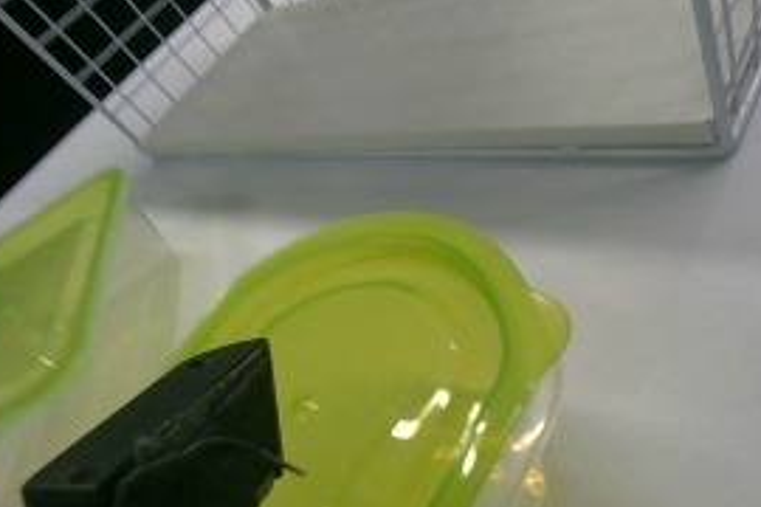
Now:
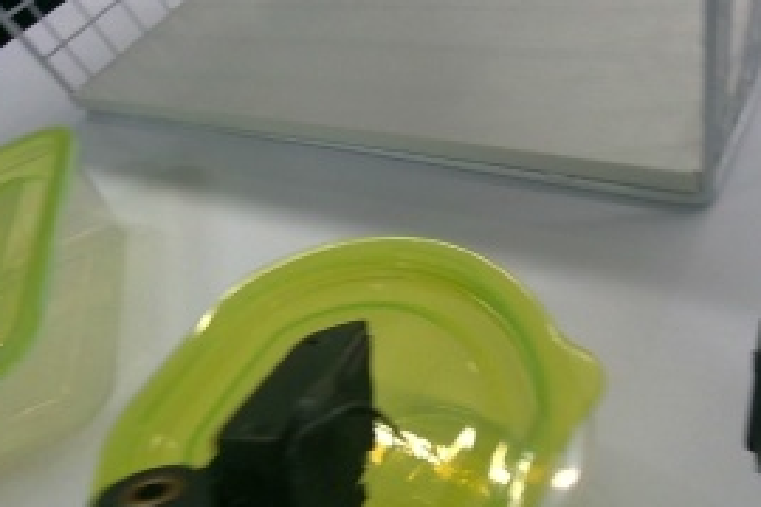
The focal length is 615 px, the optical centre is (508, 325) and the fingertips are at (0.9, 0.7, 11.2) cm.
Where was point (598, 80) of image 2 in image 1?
[607, 47]
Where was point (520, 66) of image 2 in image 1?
[532, 47]
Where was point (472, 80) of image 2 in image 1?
[487, 69]
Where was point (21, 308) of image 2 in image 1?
[72, 330]
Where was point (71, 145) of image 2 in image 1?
[122, 183]
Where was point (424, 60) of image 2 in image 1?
[444, 58]
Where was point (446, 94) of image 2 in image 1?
[464, 86]
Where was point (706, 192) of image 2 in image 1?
[724, 143]
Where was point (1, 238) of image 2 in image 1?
[64, 273]
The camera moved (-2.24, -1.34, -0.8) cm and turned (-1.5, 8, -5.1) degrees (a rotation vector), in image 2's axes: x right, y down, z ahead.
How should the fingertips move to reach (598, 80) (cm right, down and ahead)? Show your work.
Same point in image 1: (607, 47)
Lens distortion: small
Corrected for the turn = (607, 47) rotated by (1.5, -8, 5.1) degrees = (546, 38)
Shift in x = 546 - 598 = -52 px
Pixels from centre = 546 - 508 = 38 px
Depth = (focal length × move right - pixels from centre × move ahead) / shift = (615 × (-2.24) - 38 × (-0.8)) / (-52) = (-1377.6 - (-30.4)) / (-52) = -1347.2 / (-52) = 25.9 cm
Right of the camera = (x - centre x) × depth / focal length = (598 - 508) × 25.9 / 615 = 3.8 cm
Down from the camera = (y - centre y) × depth / focal length = (80 - 325) × 25.9 / 615 = -10.3 cm
Offset = (right, down, depth) - fingertips = (3.8, -10.3, 25.9) - (0.9, 0.7, 11.2) = (2.9, -11.0, 14.7) cm
Is that point where the fingertips would close? no
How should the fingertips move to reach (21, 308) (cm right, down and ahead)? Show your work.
Same point in image 1: (72, 330)
Lens distortion: small
Corrected for the turn = (72, 330) rotated by (1.5, -8, 5.1) degrees = (-70, 266)
Shift in x = -70 - 21 = -91 px
Pixels from centre = -70 - 508 = -578 px
Depth = (focal length × move right - pixels from centre × move ahead) / shift = (615 × (-2.24) - (-578) × (-0.8)) / (-91) = (-1377.6 - 462.4) / (-91) = -1840 / (-91) = 20.2 cm
Right of the camera ≈ -16.2 cm
Down from the camera ≈ -0.6 cm
Offset = (right, down, depth) - fingertips = (-16.2, -0.6, 20.2) - (0.9, 0.7, 11.2) = (-17.1, -1.3, 9.0) cm
Is that point where the fingertips would close? no
